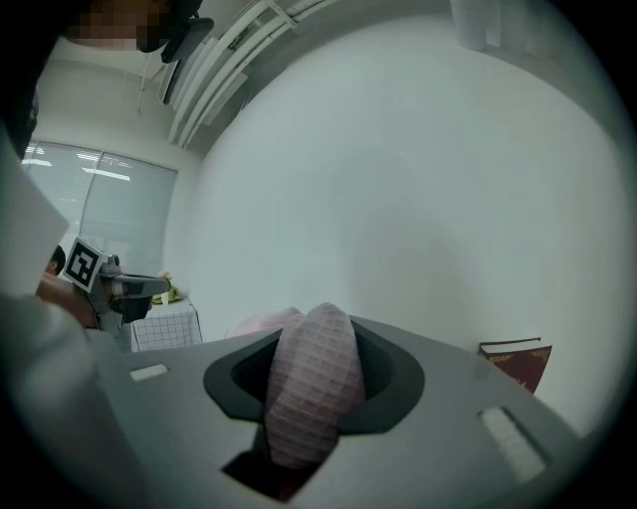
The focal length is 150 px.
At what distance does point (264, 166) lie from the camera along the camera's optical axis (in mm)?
620

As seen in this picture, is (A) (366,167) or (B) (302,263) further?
(B) (302,263)

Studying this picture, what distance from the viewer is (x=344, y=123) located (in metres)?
0.40

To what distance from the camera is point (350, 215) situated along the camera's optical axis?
1.268 feet

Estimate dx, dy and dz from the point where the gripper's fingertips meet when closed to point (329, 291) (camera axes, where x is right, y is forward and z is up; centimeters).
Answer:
(3.9, 30.2, -5.9)

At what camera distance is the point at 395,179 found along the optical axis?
0.32 metres

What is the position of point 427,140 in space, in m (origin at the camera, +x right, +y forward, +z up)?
(0.274, 0.275, 0.280)

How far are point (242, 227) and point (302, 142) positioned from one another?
1.524 ft

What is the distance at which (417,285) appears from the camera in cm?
29.2

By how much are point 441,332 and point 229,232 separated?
3.147 ft

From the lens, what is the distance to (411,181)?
0.30 metres

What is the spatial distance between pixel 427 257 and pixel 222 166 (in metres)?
1.36

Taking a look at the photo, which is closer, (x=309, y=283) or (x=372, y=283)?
(x=372, y=283)

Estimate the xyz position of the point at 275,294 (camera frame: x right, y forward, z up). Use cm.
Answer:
(-15.8, 52.4, -15.8)

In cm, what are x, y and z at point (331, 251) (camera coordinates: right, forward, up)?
(3.7, 41.1, 0.2)

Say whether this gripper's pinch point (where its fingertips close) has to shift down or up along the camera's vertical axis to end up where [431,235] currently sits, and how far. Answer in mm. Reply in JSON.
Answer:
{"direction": "up", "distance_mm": 89}

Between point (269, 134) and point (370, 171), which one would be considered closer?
point (370, 171)

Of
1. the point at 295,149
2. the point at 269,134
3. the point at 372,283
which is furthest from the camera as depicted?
the point at 269,134

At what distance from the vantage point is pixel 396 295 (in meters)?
0.32

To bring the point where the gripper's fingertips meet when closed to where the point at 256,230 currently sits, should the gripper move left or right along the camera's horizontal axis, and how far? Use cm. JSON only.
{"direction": "left", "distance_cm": 25.8}

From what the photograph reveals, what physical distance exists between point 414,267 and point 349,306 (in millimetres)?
187

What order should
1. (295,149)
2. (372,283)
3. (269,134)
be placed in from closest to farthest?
(372,283)
(295,149)
(269,134)

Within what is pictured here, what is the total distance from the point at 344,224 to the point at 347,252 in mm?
76

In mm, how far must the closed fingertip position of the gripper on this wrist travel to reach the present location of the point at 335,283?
301

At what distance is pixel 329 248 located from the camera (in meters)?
0.42

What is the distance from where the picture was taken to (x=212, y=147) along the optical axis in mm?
1289

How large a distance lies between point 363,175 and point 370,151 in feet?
0.25
